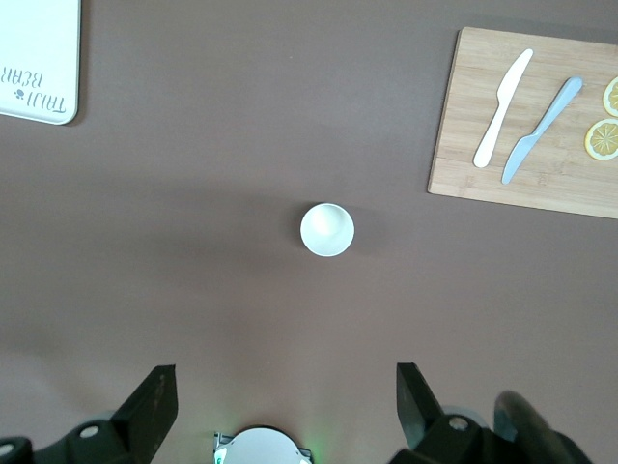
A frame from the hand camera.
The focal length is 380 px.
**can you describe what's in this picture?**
A top-down view of a brownish-grey surface with a small round white cup-like item in the middle, a wooden board with two knives and citrus slices at top right, a white item with printed text at top left, and black gripper parts along the bottom edge.

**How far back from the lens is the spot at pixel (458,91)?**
546 millimetres

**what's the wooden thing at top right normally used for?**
It's normally used as a surface for cutting or serving food.

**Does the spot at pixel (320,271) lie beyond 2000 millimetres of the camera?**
No

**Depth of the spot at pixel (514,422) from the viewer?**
106 millimetres

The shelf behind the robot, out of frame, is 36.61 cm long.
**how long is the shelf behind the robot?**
36.61 cm

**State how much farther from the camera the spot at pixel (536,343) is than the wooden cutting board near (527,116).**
93 millimetres

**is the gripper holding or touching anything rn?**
no, nothing

